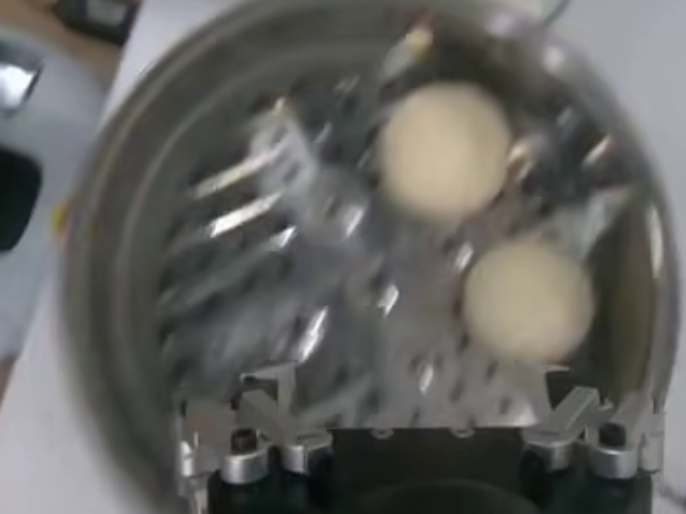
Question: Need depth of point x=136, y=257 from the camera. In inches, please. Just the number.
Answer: 12.3

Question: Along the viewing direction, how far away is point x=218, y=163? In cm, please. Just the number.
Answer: 32.4

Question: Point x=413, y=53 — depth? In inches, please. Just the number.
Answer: 12.7

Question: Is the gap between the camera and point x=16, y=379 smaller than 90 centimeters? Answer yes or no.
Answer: yes

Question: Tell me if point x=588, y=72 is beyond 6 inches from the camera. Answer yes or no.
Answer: yes

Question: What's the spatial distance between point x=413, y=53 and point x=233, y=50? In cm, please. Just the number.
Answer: 10.4

